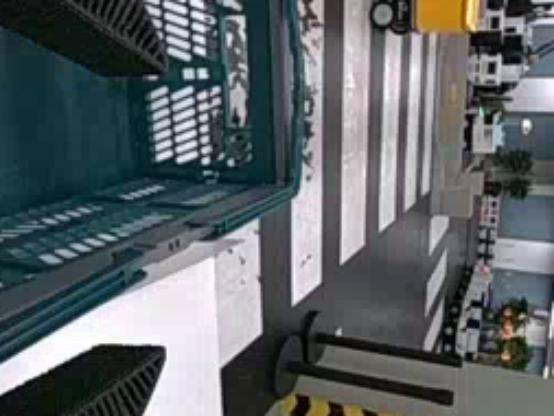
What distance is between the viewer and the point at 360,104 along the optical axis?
3.266m

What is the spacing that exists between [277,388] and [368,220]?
167.6cm

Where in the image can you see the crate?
[290,82]

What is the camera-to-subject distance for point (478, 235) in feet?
42.493

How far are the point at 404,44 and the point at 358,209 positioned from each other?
1.746m

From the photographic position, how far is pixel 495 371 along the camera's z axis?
2699 millimetres

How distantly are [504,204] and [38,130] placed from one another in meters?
14.741

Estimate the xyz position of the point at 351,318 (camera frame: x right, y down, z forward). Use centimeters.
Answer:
(56.9, 83.7, 354.5)

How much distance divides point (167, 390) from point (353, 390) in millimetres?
2216

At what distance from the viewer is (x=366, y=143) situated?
3476 millimetres

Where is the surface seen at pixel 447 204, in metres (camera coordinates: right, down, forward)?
(2.334, -0.045, 6.235)

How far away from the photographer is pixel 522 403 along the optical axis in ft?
7.783

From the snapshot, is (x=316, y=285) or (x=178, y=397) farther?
(x=316, y=285)

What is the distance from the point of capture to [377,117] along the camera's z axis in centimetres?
368.4

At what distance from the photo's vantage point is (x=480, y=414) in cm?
231.5

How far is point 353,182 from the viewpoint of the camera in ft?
10.787

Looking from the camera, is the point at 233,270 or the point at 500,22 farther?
the point at 500,22

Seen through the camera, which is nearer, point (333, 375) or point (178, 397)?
point (178, 397)
